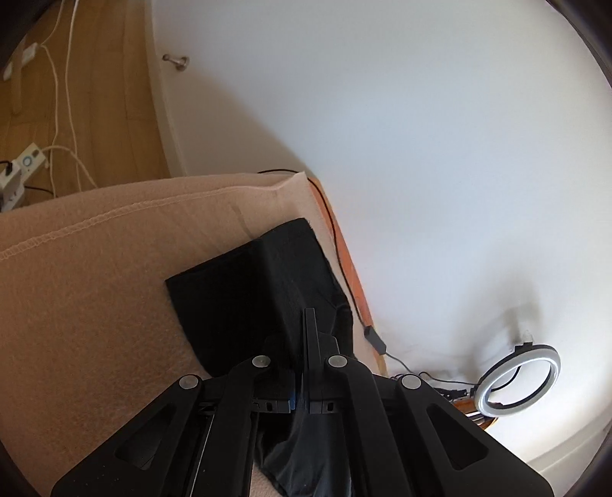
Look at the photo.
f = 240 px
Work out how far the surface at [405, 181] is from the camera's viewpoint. ~36.9 centimetres
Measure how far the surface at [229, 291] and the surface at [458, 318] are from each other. ~49.0 centimetres
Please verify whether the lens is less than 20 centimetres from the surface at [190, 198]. Yes
